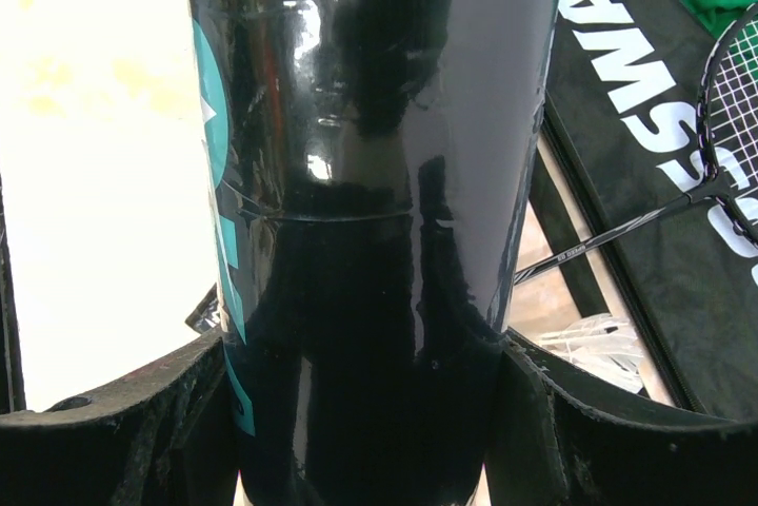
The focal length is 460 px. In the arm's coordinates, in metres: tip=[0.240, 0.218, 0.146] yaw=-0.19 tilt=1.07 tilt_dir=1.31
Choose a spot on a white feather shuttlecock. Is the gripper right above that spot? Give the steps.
White feather shuttlecock: pixel (596, 343)
Spot straight below the gripper: (366, 318)
Gap right in the image ≈ 0.141 m
Gap up in the image ≈ -0.006 m
Image right, in the arm's axes = (cos(yaw), sin(yaw)) = (cos(-0.19), sin(-0.19)) = (0.982, -0.189)
Image up, in the arm's axes = (-sin(yaw), cos(yaw)) = (0.189, 0.982)
Move = gap right × image right + gap up × image up = 0.141 × (0.982, -0.189) + (-0.006) × (0.189, 0.982) = (0.137, -0.033) m
New position = tip + move = (0.240, 0.218) + (0.137, -0.033) = (0.377, 0.185) m
Length of the move = √(0.137² + (-0.033)²) = 0.141 m
Lined up (within 0.02 m)? 0.141 ≥ 0.02, so no
